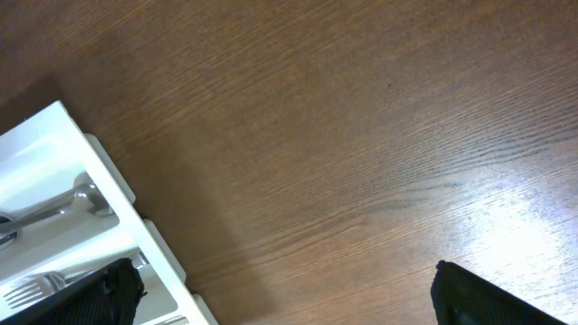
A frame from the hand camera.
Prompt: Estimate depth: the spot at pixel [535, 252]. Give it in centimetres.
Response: 29.6

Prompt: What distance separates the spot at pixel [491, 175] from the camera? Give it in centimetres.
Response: 28.2

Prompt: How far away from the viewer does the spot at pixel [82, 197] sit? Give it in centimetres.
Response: 32.0

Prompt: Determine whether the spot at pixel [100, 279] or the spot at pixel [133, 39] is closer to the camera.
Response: spot at pixel [100, 279]

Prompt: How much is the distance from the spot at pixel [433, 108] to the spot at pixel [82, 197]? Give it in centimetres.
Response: 35.8

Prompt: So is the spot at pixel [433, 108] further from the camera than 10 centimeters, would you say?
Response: yes

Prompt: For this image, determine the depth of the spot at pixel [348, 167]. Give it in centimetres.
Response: 29.6

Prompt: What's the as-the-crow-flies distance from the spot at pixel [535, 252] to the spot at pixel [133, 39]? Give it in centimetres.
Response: 43.3

